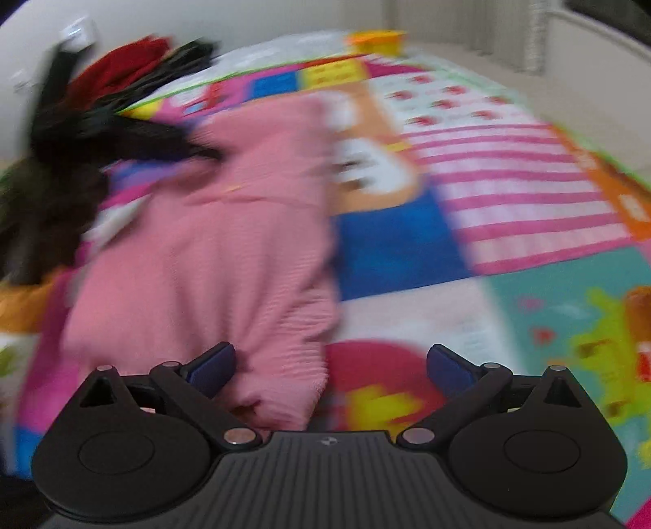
Say the depth of the sweater at (211, 243). (in meters) approximately 0.178 m
How far is the point at (353, 311) from me, looking through this camera, in meters? approximately 0.172 m
Q: distance between the sweater at (211, 243) and the point at (540, 54), in meters? approximately 1.505 m
How far is the point at (467, 396) from me, looking through this camera, in meters? approximately 0.070 m
